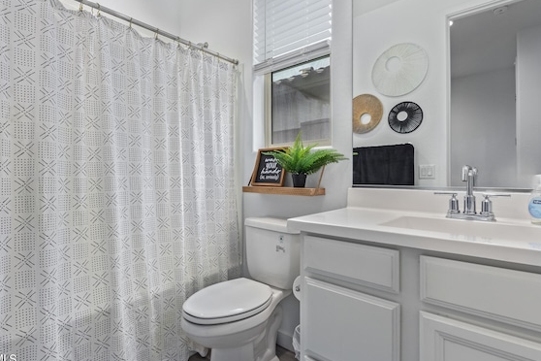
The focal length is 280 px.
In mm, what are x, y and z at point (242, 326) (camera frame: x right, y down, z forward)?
(-124, 642, 1278)

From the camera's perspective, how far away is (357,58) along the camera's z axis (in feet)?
4.79

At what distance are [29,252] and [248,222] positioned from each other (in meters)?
1.03

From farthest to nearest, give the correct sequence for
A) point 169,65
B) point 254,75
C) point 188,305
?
point 254,75, point 169,65, point 188,305

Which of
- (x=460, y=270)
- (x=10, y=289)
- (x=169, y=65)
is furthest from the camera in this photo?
(x=169, y=65)

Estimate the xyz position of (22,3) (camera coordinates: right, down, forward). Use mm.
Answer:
(-982, -702, 1065)

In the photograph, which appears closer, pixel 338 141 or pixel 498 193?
pixel 498 193

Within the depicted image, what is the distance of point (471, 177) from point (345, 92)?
703mm

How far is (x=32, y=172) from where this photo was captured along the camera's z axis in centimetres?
112

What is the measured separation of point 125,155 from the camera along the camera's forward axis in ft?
4.64

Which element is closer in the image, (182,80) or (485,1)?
(485,1)

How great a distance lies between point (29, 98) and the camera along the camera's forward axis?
1.10 meters

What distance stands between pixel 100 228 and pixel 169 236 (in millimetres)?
368

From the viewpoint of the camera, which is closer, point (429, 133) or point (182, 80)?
point (429, 133)

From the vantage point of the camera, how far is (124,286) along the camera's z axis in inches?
55.4

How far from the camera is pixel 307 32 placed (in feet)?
5.54

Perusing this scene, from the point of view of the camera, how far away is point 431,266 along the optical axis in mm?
795

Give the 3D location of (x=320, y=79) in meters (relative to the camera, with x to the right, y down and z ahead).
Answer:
(0.30, -0.61, 1.70)

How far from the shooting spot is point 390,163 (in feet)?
4.48

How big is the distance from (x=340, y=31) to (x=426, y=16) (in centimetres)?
41

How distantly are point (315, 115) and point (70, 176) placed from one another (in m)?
1.32

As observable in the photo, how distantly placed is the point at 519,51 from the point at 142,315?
204cm

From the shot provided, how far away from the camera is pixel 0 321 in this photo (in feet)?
3.41
